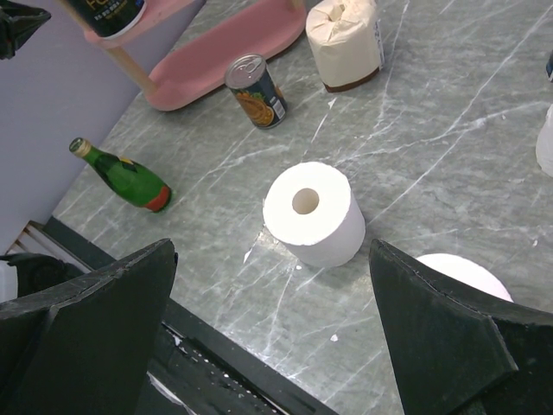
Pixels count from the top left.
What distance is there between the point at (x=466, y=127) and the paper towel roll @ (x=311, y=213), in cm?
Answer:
28 centimeters
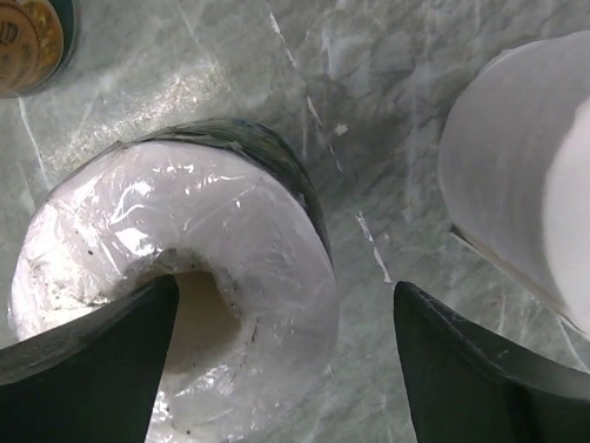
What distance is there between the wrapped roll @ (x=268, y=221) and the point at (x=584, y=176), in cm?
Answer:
9 centimeters
